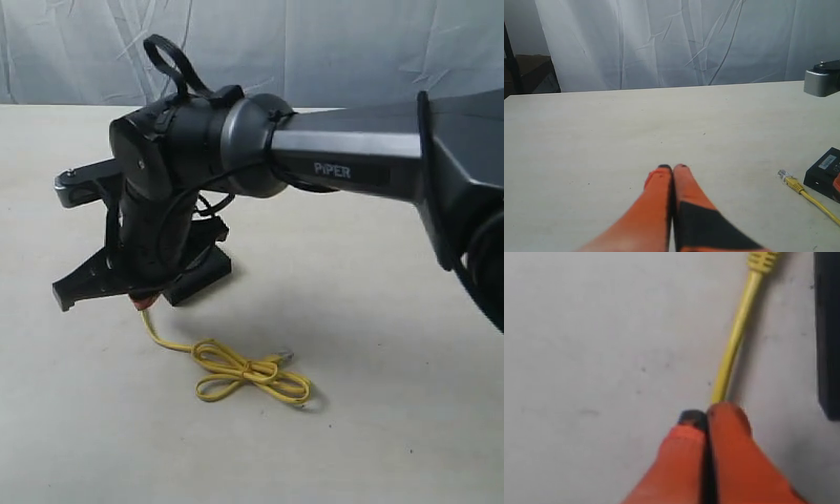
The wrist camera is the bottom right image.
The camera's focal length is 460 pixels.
How far back from the lens is pixel x=743, y=320? Roughly is fine.

roughly 15 centimeters

So how much further back is pixel x=698, y=348 than pixel x=747, y=441, then? Roughly is fine.

roughly 6 centimeters

Compute the depth of pixel x=524, y=283 in camera coordinates. Roughly is fine.

roughly 17 centimeters

